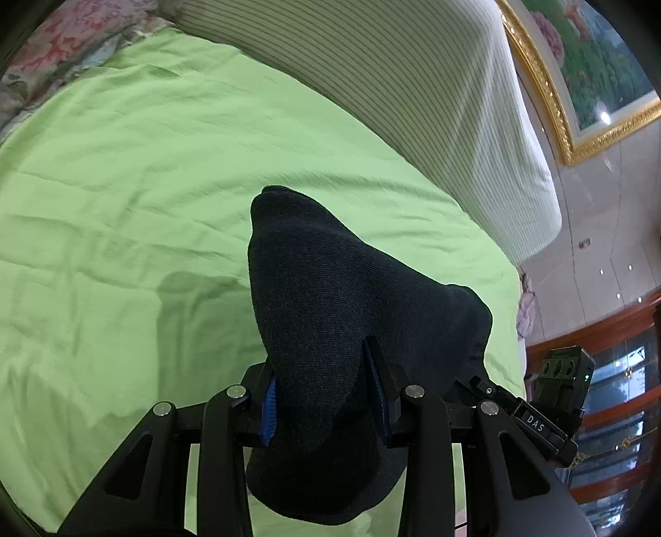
Tell me whether the bed sheet near (124, 207) is closer to the camera than the spot near (331, 314).
Answer: No.
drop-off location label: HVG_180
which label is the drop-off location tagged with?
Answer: The drop-off location is labelled HVG_180.
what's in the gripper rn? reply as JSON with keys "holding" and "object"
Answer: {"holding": true, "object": "dark folded cloth"}
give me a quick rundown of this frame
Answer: A black two-jaw gripper has a dark piece of cloth between its jaws above a light green bed sheet, with a striped pale padded shape, a gold-framed picture and a wooden cabinet with glass panes behind.
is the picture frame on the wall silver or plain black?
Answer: Neither, it's gold.
